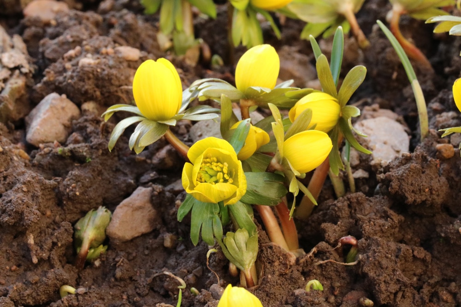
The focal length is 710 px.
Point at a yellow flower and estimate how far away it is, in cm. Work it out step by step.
Position in the image: (214, 172)
Endpoints: (196, 142), (232, 203)
Apparent size = √((232 - 196)² + (203 - 142)²) = 71 px
True size ≈ 2.4 cm
Distance from the camera = focal length · true size / apparent size = 710 · 2.4 / 71 = 24.0 cm
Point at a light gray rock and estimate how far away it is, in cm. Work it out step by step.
Position in the image: (51, 119)
Endpoints: (28, 141), (71, 101)
Apparent size = √((71 - 28)² + (141 - 101)²) = 59 px
True size ≈ 2.6 cm
Distance from the camera = focal length · true size / apparent size = 710 · 2.6 / 59 = 31.3 cm
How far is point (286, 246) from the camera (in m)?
0.262
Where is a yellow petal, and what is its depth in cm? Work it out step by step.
Position in the image: (157, 89)
Endpoints: (153, 60), (162, 120)
Apparent size = √((162 - 153)² + (120 - 60)²) = 61 px
True size ≈ 2.1 cm
Distance from the camera = focal length · true size / apparent size = 710 · 2.1 / 61 = 24.4 cm
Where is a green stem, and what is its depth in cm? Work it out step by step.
Position in the image: (403, 40)
Endpoints: (392, 5), (431, 69)
Apparent size = √((431 - 392)² + (69 - 5)²) = 75 px
True size ≈ 3.4 cm
Distance from the camera = focal length · true size / apparent size = 710 · 3.4 / 75 = 32.2 cm
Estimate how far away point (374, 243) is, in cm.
25.3
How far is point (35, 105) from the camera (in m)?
0.321
